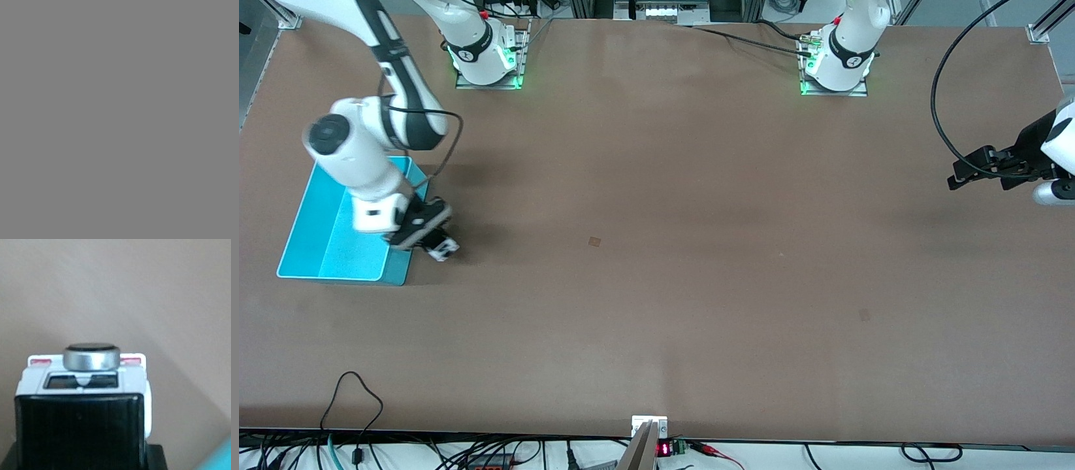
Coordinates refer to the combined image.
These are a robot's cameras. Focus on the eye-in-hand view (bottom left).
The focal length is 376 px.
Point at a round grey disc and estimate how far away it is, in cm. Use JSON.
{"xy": [92, 356], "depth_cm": 13.1}
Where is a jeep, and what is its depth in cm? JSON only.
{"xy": [35, 379], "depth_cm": 12.9}
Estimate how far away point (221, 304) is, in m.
0.292
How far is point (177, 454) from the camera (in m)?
0.290
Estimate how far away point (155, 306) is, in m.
0.284
